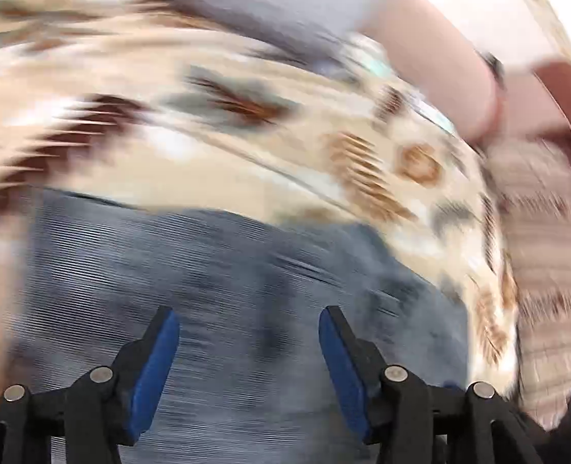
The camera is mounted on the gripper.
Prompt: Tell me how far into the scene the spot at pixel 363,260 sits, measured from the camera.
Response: Roughly 11.5 inches.

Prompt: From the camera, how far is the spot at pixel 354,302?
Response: The depth is 10.3 inches.

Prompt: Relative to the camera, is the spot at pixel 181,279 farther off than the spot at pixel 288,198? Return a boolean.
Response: false

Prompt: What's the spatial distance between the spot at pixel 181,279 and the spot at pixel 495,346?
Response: I'd say 22.2 inches.

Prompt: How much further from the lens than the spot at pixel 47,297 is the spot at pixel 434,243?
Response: Something like 12.1 inches.

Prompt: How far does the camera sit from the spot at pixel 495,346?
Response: It's roughly 18.1 inches from the lens.

